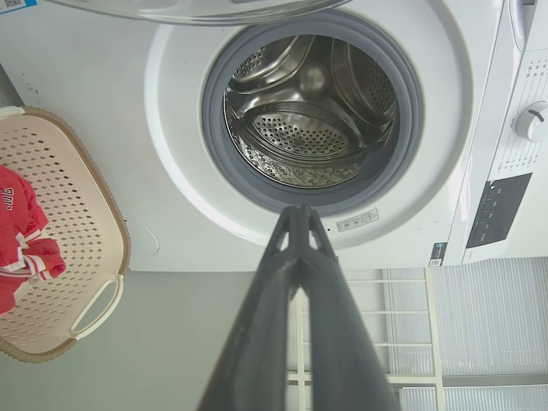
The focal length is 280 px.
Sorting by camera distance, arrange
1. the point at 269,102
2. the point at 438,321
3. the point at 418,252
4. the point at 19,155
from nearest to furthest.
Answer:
the point at 19,155, the point at 418,252, the point at 269,102, the point at 438,321

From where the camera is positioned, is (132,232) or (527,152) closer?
(527,152)

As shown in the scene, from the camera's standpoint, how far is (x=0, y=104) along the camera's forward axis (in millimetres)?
456

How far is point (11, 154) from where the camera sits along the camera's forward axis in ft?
1.436

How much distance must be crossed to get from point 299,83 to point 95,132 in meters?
0.502

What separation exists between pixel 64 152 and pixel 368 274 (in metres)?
1.921

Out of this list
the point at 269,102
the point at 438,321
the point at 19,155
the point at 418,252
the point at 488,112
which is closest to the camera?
the point at 488,112

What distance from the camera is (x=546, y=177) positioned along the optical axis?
1.419 feet

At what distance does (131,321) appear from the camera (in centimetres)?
73.5

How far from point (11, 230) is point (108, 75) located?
0.802ft

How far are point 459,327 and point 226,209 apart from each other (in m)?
2.226

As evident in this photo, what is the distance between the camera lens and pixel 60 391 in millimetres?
547

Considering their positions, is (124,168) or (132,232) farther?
(132,232)

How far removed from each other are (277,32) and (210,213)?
1.094ft

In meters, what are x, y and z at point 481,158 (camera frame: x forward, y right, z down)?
(0.410, 0.329, -0.075)

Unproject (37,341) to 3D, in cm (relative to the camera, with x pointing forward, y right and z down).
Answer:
(39.7, -31.6, 18.1)

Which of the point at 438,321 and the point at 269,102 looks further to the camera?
the point at 438,321

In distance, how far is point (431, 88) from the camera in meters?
0.372

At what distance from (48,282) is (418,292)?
212.0cm

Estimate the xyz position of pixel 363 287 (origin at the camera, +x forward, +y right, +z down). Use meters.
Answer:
(2.011, 0.648, 0.600)

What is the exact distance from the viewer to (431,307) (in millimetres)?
1942

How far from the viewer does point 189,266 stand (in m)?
0.647

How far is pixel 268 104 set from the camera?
2.641ft
